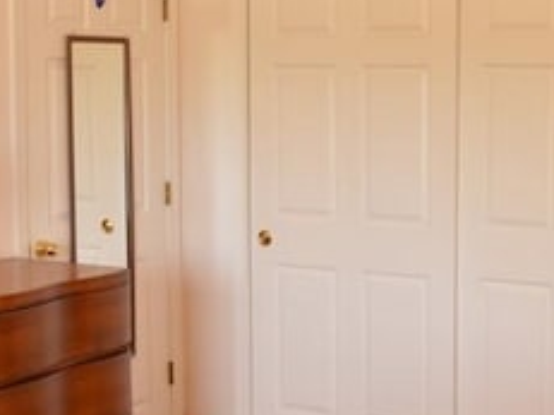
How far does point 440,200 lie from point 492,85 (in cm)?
48

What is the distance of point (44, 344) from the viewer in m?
3.59

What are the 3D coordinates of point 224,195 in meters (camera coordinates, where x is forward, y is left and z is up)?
(4.75, 0.21, 0.05)

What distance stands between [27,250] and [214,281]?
92 cm

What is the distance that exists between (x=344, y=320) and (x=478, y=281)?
61cm

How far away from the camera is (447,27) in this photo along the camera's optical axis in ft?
13.7

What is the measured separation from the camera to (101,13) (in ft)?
14.4

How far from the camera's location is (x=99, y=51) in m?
4.40

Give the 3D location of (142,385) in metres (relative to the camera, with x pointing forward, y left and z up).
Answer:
(4.72, 0.53, -0.71)

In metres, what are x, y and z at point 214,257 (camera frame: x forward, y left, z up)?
(4.80, 0.25, -0.21)

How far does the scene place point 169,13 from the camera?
15.4ft

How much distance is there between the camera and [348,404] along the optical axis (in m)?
4.58

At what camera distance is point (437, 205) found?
4.27 m

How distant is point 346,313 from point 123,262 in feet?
2.91

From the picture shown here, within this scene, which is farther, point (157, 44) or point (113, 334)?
point (157, 44)

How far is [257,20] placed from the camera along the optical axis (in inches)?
181

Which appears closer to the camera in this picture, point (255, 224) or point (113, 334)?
point (113, 334)

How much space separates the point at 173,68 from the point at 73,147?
63cm

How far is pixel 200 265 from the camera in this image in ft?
15.9

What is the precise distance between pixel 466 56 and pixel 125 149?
1369 mm
